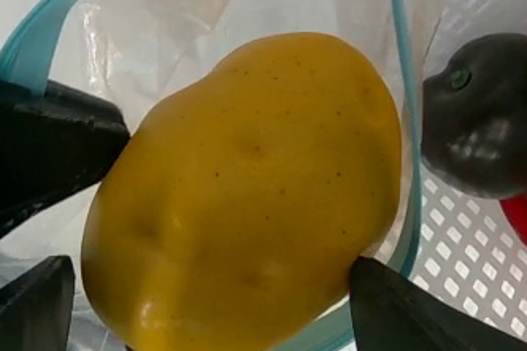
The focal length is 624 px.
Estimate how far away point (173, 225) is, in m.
0.128
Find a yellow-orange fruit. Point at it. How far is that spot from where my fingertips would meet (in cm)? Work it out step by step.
Where the fingertips would meet: pixel (208, 272), depth ~ 14.9 cm
Yellow-orange fruit: pixel (242, 192), depth ~ 12.8 cm
Forward = object depth - fingertip depth = 12.8 - 14.9 = -2.1 cm
Right of the fingertips ~ 0.7 cm
Down from the fingertips ~ -1.9 cm
Total distance = sqrt(forward**2 + right**2 + down**2) = sqrt((-2.1)**2 + 0.7**2 + (-1.9)**2) = 2.9 cm
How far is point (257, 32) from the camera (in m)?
0.329
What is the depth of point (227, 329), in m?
0.132
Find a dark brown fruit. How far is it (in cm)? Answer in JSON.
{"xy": [503, 113], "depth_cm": 22.6}
